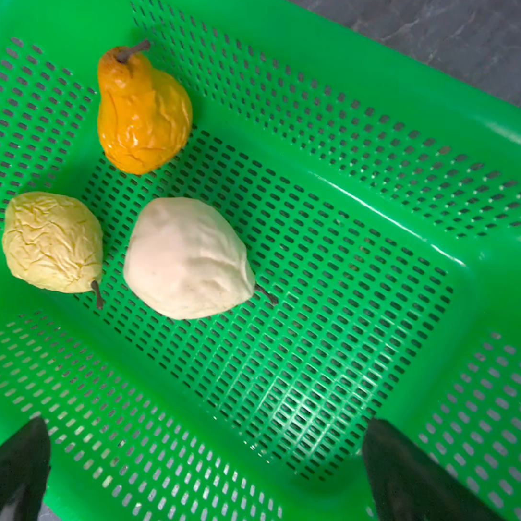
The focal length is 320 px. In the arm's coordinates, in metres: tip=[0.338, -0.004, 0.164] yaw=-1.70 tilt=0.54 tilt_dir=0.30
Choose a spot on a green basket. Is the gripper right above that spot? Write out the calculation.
Green basket: at (516, 159)
Spot straight below the gripper: (263, 329)
Error right in the picture ≈ 0.109 m
Error up in the picture ≈ 0.086 m
Picture right, in the arm's axes = (cos(yaw), sin(yaw)) = (cos(-1.70), sin(-1.70)) = (-0.129, -0.992)
Picture up, in the arm's axes = (-sin(yaw), cos(yaw)) = (0.992, -0.129)
Move = error right × picture right + error up × picture up = 0.109 × (-0.129, -0.992) + 0.086 × (0.992, -0.129) = (0.071, -0.119) m
Goal = tip + move = (0.338, -0.004) + (0.071, -0.119) = (0.409, -0.123) m
Length of the move = √(0.071² + (-0.119)²) = 0.139 m
Lined up (within 0.02 m)? 0.139 ≥ 0.02, so no
